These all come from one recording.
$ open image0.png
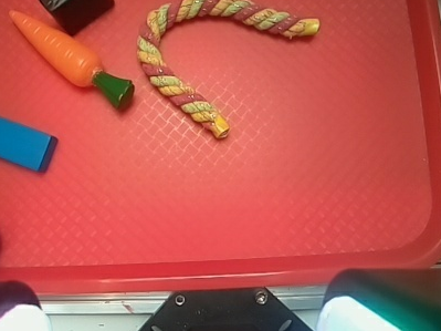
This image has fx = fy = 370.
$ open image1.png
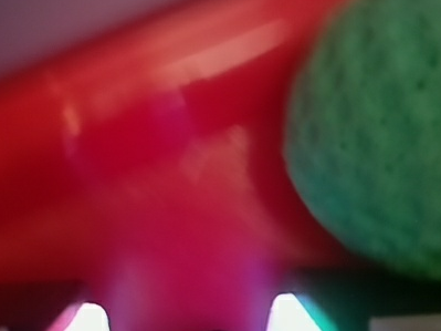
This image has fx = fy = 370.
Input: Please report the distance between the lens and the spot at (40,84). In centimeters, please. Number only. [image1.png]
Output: 7.6
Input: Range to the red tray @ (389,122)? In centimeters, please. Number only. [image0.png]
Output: 30.4
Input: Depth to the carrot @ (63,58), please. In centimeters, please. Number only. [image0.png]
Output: 26.8
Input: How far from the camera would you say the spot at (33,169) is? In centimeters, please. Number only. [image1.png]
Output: 7.6
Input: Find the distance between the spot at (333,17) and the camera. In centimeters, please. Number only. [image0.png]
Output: 31.0
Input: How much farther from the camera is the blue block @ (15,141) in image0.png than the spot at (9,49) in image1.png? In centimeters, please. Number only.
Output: 18.5
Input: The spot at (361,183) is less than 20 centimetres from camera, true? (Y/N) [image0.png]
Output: N.
